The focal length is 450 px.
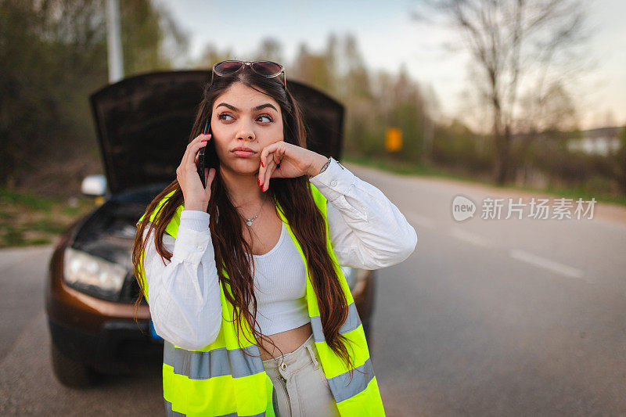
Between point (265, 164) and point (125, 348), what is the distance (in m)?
1.60

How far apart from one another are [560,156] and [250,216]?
2085 cm

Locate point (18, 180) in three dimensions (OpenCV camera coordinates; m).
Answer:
(-7.52, -0.72, 11.46)

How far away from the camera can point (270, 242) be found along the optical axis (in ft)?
5.13

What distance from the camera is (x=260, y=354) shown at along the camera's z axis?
1.46 meters

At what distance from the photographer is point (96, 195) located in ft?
12.4

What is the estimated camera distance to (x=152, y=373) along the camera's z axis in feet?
9.12

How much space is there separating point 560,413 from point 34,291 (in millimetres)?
4912

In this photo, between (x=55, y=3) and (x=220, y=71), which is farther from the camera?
(x=55, y=3)

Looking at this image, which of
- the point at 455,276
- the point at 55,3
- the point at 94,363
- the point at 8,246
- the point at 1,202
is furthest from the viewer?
the point at 55,3

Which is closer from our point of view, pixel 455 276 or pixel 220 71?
pixel 220 71

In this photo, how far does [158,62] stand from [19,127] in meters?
8.02

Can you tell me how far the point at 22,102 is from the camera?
1109 centimetres

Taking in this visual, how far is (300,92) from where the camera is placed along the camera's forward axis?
3244 mm

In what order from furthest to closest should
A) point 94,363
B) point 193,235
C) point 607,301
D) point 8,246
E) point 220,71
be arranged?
point 8,246 > point 607,301 > point 94,363 > point 220,71 > point 193,235

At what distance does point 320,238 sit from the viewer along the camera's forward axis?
1593 millimetres

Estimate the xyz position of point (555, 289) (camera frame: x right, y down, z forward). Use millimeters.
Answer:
(2687, 900, 4965)

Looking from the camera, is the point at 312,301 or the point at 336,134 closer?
the point at 312,301

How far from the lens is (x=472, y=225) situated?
29.8ft

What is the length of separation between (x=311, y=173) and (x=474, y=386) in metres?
2.26

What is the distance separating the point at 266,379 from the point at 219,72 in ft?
3.39

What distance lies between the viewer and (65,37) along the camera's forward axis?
41.9 ft

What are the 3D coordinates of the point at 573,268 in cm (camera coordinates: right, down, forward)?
(336, 78, 579)
